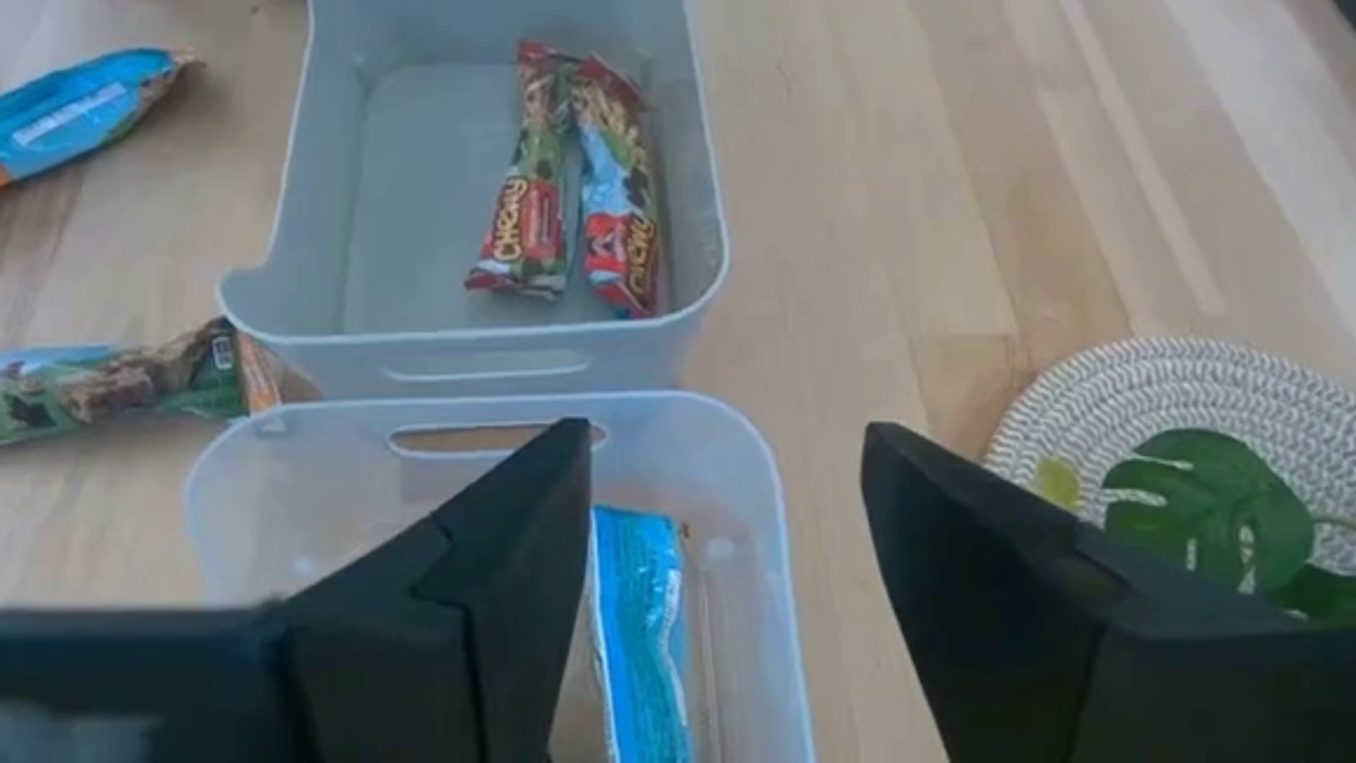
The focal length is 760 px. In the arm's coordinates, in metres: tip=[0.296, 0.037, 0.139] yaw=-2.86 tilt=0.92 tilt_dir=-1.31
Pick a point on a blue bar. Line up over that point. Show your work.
Blue bar: pixel (640, 623)
Going straight down, the gripper lands at: (685, 645)
Error right in the picture ≈ -0.014 m
Error up in the picture ≈ 0.005 m
Picture right, in the arm's axes = (cos(yaw), sin(yaw)) = (cos(-2.86), sin(-2.86)) = (-0.961, -0.278)
Picture up, in the arm's axes = (-sin(yaw), cos(yaw)) = (0.278, -0.961)
Move = error right · picture right + error up · picture up = -0.014 · (-0.961, -0.278) + 0.005 · (0.278, -0.961) = (0.015, -0.001) m
Goal = tip + move = (0.296, 0.037) + (0.015, -0.001) = (0.311, 0.036) m
Length of the move = √(0.015² + (-0.001)²) = 0.015 m
Lined up to begin with (within 0.02 m)? 0.015 < 0.02, so yes
